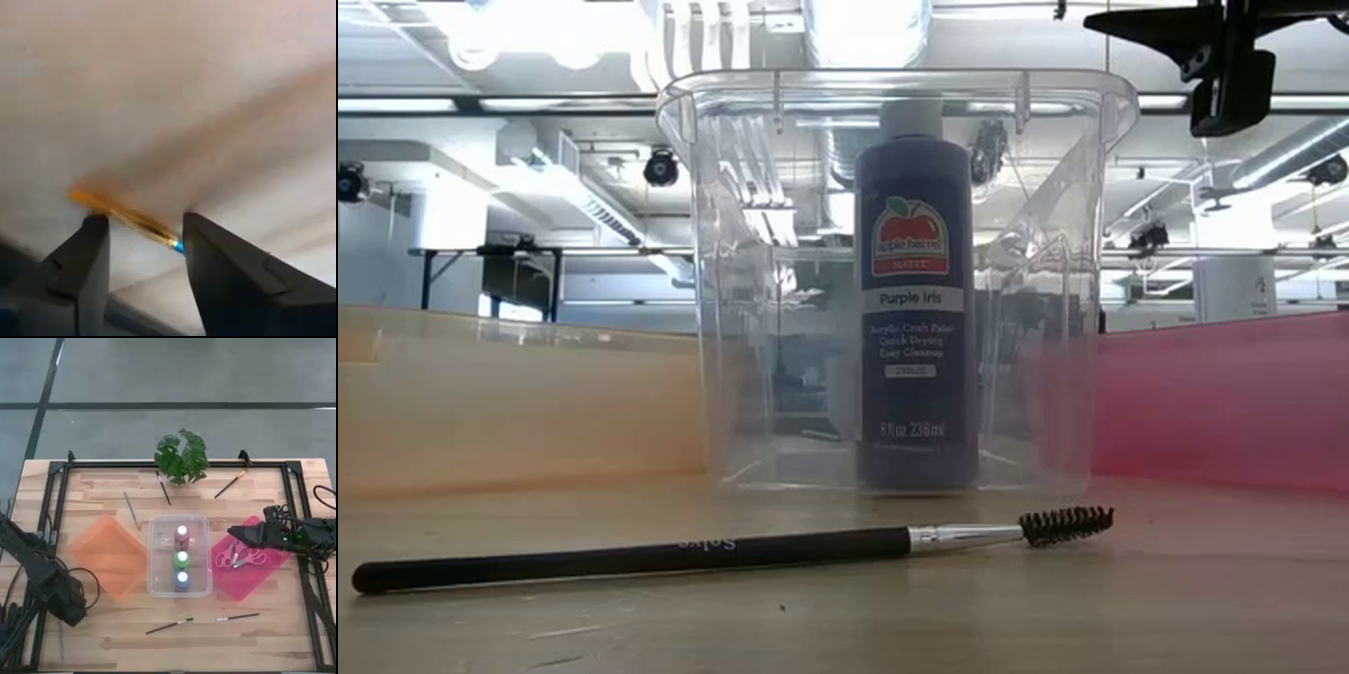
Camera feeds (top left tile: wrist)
Please tell me the depth of the thin orange brush handle at (x=127, y=217) as seen from the camera. A rough figure will do. Tell me briefly.
Answer: 10 centimetres from the camera.
Is point (x=78, y=105) nearer the camera than point (x=133, y=175), or is it the reverse? Tell me briefly.
Answer: Going with point (x=78, y=105).
Tell me the distance from the viewpoint to point (x=89, y=273). A rough figure will do. Tell me briefly.
Answer: Estimated at 7 centimetres.
For point (x=148, y=105) and point (x=116, y=306), which is farther from the camera? Answer in a sentence.
Answer: Point (x=116, y=306) is the farther one.
How far from the camera would you say point (x=225, y=330) is? A rough figure will do. Tell me briefly.
Answer: 8 centimetres, roughly.
Distance of the thin orange brush handle at (x=127, y=217) relative to point (x=148, y=105)? A rough figure will do. Tell me briefly.
Answer: Roughly 4 centimetres.
Work out how far point (x=191, y=59) is from the camera's viewpoint. A rough figure will do. Tell me briefly.
Answer: About 7 centimetres.
Checking: how far is point (x=116, y=306) from point (x=191, y=59)? A rough figure will do. Tell me briefly.
Answer: About 13 centimetres apart.
